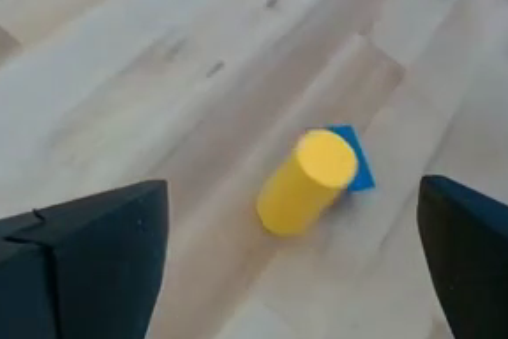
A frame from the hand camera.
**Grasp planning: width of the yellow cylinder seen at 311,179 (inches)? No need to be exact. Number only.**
1

